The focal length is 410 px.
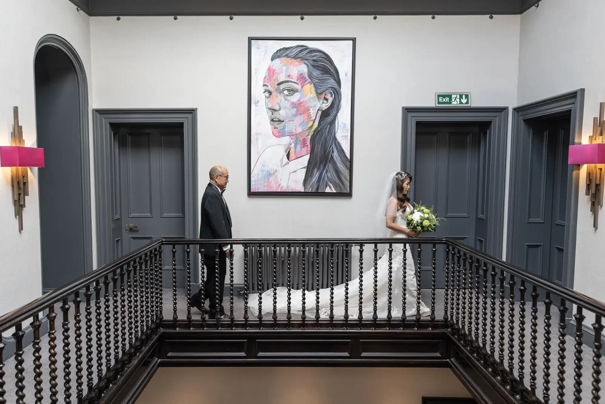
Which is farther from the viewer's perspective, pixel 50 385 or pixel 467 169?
pixel 467 169

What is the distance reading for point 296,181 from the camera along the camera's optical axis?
5.84 meters

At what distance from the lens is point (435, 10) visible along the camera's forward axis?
5.66 m

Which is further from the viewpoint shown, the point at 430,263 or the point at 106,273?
the point at 430,263

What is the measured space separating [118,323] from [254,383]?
7.82 ft

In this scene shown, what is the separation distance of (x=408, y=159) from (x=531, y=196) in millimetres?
1780

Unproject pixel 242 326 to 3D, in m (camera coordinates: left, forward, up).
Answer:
(0.65, 4.47, -1.36)

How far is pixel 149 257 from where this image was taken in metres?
4.08

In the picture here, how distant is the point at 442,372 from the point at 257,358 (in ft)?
8.52

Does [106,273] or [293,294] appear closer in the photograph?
[106,273]

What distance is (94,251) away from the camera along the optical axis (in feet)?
19.1

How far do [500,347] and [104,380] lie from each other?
3.11 metres

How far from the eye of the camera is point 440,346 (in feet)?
14.7

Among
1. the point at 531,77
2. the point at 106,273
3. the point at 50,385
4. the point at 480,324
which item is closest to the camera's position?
the point at 50,385

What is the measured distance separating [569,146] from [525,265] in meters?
2.06

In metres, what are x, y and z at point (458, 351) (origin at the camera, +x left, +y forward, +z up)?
(-1.60, 4.19, -1.53)

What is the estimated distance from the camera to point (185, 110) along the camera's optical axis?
18.8 feet

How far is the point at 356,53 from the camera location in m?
5.72

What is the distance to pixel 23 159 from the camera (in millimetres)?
4035

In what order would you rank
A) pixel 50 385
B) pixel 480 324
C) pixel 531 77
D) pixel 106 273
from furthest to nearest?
pixel 531 77, pixel 480 324, pixel 106 273, pixel 50 385

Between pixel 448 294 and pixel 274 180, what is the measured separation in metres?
2.74

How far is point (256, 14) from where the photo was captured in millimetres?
5656

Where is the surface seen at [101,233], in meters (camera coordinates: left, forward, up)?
(2.87, 5.83, -0.45)
